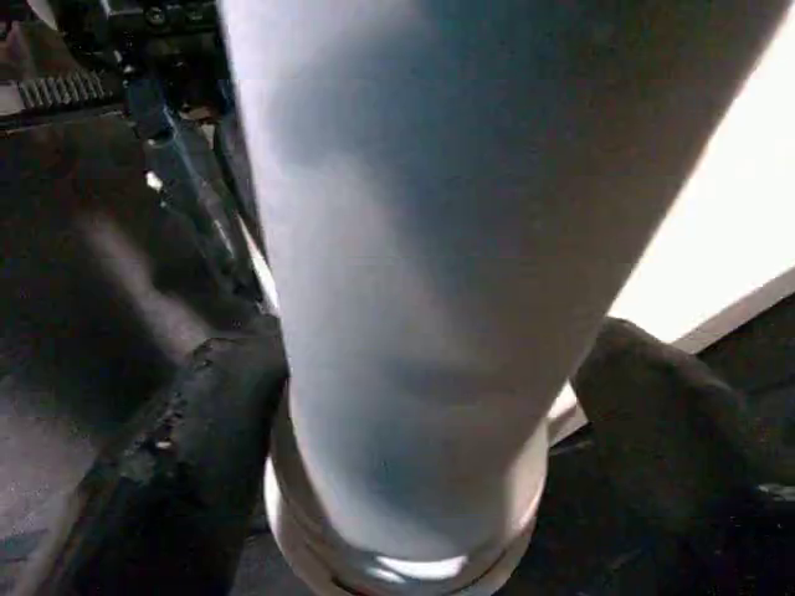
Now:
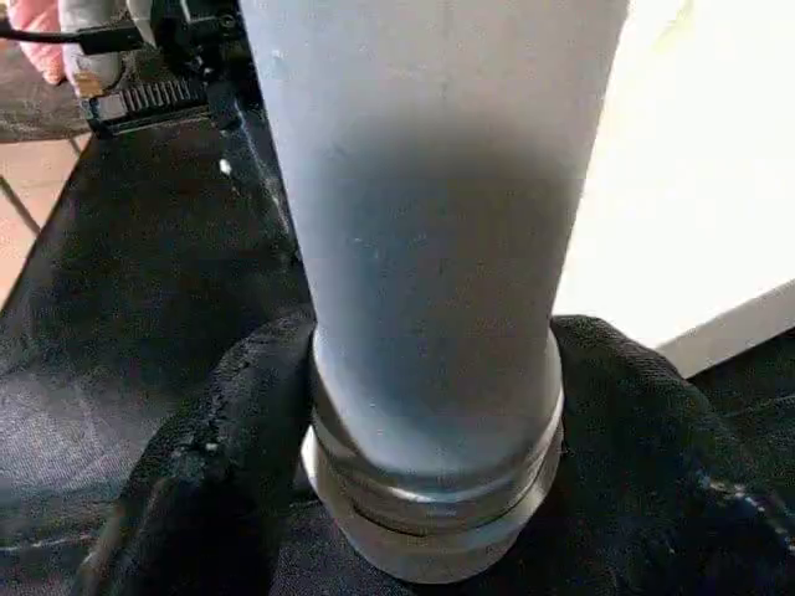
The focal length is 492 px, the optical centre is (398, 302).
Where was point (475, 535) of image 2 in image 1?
out of view
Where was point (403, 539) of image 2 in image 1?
out of view
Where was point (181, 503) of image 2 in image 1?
on the gripper
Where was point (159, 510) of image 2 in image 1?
on the gripper
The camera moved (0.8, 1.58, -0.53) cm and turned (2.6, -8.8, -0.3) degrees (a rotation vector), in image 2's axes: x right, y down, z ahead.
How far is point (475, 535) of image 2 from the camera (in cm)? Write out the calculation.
Same point in image 1: out of view, so can't triangulate
Depth ≈ 9.1 cm
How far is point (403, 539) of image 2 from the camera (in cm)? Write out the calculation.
Same point in image 1: out of view, so can't triangulate
Depth ≈ 9.3 cm
